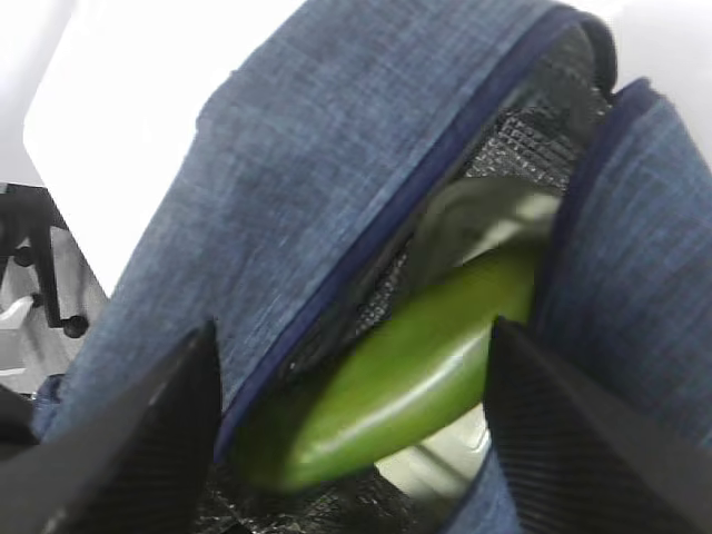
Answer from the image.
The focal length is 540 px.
The spot at <314, 154> from the spot at <80, 503>, distance (inches)? Answer in a sentence.
Answer: That's roughly 3.2 in.
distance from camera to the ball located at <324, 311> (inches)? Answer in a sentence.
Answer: I can't find the ball in this picture.
Give me the depth of the spot at <268, 326>. [inches] Tell me briefly.
Answer: Close to 5.7 in.
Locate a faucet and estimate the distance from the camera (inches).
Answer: I don't see any faucet in this image.
